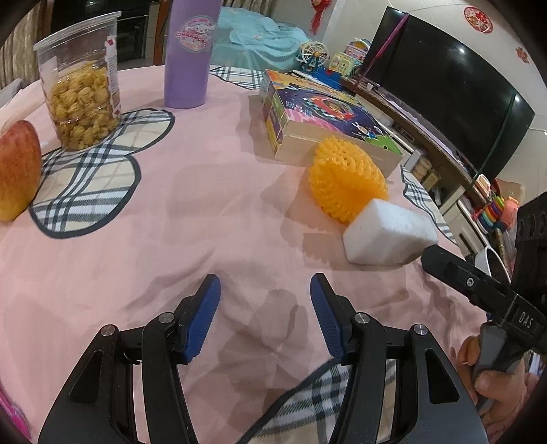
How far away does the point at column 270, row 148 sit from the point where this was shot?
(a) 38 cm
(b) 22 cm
b
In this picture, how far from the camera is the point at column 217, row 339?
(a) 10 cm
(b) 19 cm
a
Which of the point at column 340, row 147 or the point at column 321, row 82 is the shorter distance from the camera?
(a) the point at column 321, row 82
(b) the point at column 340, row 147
b
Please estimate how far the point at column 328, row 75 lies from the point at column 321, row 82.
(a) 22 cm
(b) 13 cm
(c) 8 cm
c
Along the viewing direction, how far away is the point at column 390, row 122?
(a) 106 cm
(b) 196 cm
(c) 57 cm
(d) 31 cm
a
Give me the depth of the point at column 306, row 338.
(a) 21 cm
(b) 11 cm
b
